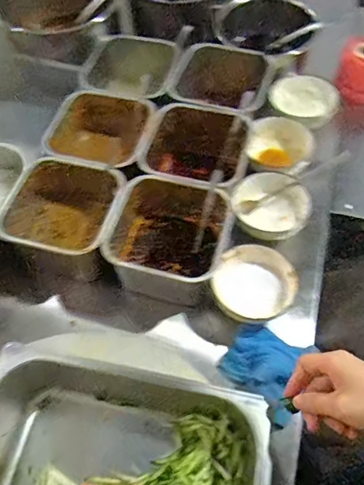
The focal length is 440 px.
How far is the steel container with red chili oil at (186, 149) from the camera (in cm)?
72.8
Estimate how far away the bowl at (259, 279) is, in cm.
63.7
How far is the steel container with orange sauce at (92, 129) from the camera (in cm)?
75.9
